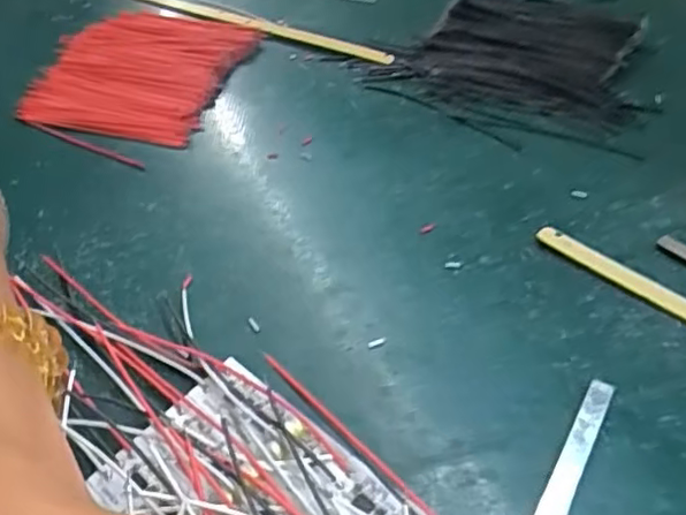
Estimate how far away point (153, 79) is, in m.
0.336
